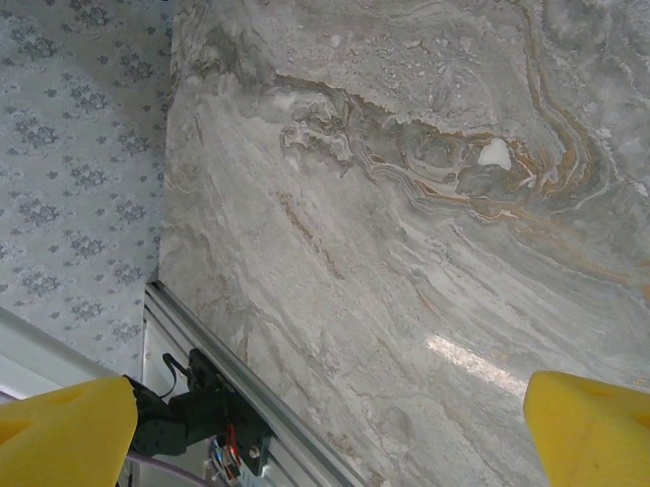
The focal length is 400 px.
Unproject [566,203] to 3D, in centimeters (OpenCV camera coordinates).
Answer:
(13.2, -2.2, 21.7)

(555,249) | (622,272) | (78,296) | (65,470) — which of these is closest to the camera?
(65,470)

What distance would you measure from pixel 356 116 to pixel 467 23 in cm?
10.5

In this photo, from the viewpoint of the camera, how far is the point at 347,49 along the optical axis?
327 millimetres

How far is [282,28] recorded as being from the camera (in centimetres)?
38.7

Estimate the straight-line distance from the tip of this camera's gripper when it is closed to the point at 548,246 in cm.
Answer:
18.5

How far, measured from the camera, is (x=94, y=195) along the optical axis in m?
0.626

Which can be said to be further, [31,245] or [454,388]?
[31,245]

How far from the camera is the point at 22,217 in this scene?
22.52 inches

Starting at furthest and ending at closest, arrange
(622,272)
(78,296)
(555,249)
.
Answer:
(78,296) → (555,249) → (622,272)

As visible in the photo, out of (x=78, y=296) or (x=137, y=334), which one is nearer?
(x=78, y=296)

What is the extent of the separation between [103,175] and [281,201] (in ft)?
1.256

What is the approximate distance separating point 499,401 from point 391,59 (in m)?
0.251

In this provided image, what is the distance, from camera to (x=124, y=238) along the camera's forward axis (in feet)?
2.226

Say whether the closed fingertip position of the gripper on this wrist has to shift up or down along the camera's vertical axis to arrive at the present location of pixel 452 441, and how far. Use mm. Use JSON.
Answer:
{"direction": "down", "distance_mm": 106}

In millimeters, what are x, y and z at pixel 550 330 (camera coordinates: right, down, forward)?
(130, 50, 227)

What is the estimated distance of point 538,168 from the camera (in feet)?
0.742

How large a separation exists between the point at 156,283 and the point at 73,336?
15.8 centimetres

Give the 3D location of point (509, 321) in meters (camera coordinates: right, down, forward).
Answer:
(0.113, 0.048, 0.245)

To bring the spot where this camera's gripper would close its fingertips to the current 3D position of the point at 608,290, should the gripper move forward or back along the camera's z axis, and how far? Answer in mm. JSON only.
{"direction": "forward", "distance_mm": 112}

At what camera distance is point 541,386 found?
8.8cm

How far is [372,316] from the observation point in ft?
1.077

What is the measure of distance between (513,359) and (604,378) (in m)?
0.048

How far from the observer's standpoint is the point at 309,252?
381mm

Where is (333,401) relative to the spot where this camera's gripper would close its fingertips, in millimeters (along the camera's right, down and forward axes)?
(6, 112, 277)

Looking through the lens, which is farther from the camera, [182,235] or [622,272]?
[182,235]

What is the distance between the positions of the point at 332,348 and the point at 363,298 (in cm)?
6.5
